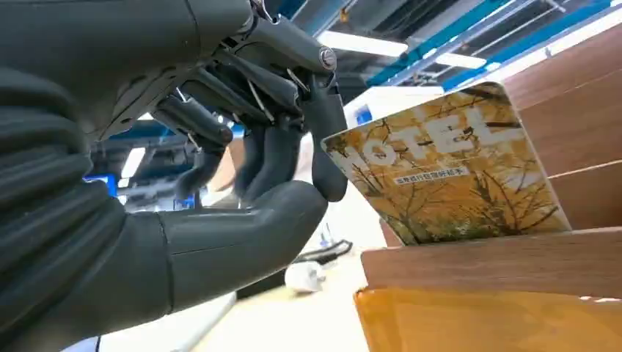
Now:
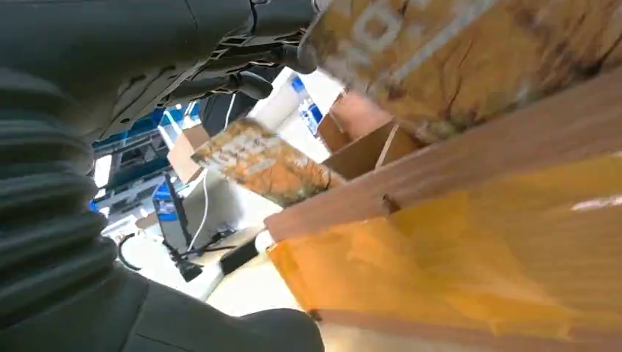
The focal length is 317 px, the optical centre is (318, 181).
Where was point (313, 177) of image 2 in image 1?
[507, 217]
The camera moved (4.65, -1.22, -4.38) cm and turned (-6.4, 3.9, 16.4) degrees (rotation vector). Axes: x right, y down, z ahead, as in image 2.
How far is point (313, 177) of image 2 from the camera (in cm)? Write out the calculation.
Match in image 1: (507, 217)
Lens distortion: small
With the camera's turn undone = (507, 217) rotated by (6.4, -3.9, -16.4) degrees = (477, 131)
Parallax in x = 477 - 313 = 164 px
Pixels from centre = 477 - 318 = 159 px
Depth = (focal length · move right - pixels from centre · move ahead) / parallax = (317 · 4.65 - 159 · (-4.38)) / 164 = (1474.05 - (-696.42)) / 164 = 2170.47 / 164 = 13.2 cm
